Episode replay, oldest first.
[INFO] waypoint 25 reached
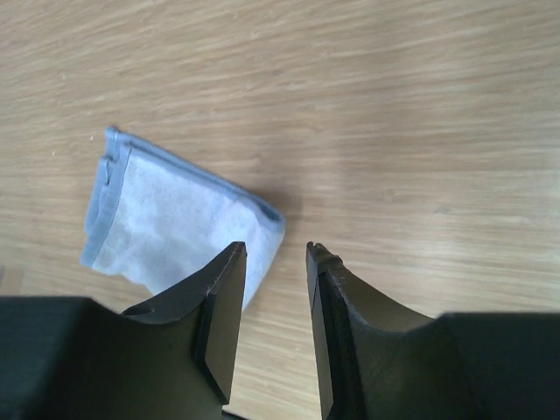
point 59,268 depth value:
0.475 m.
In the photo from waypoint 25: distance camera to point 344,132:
0.241 m.
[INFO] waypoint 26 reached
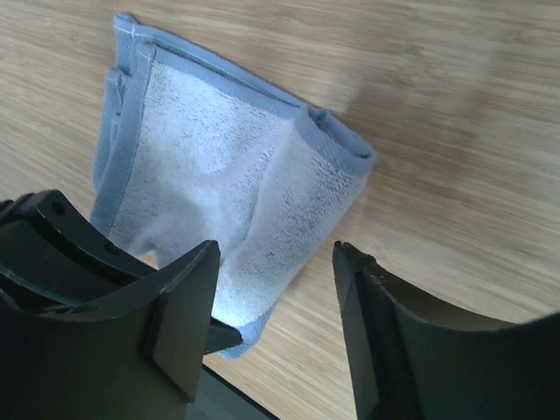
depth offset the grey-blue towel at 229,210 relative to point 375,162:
0.040 m.
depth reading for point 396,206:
0.159 m.
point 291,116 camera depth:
0.164 m.
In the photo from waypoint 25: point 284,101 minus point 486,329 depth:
0.222 m.
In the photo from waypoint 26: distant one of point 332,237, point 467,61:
Point 332,237.
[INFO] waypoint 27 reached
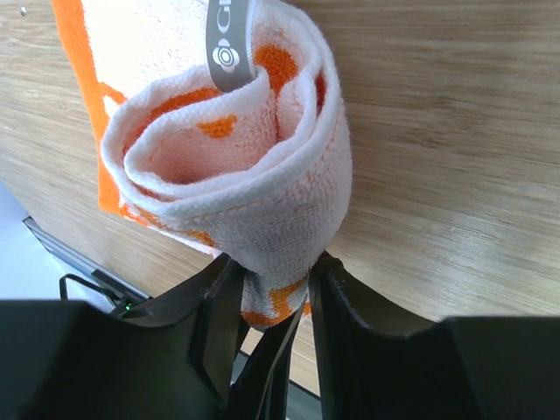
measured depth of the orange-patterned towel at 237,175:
0.087 m.
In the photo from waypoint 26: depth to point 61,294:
0.143 m.
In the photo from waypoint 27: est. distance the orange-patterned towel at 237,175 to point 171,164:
0.024 m.
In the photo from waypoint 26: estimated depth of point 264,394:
0.279 m.
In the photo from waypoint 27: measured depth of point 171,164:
0.098 m.
